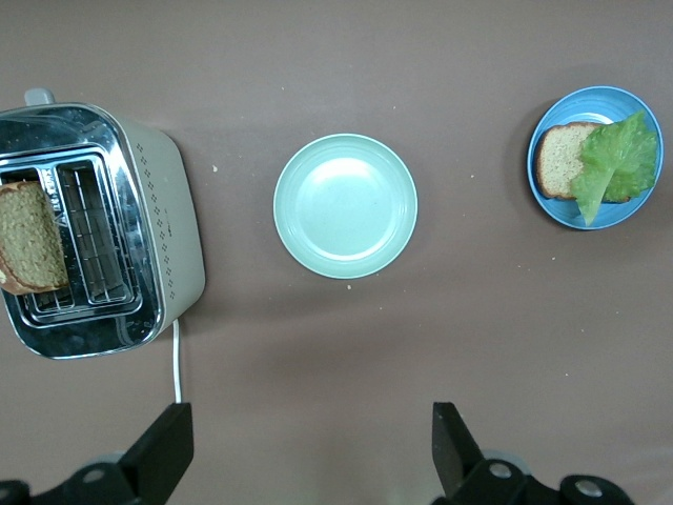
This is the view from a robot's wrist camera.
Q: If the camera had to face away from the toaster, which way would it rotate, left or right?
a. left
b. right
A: b
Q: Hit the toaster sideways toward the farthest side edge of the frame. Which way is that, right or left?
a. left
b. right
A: b
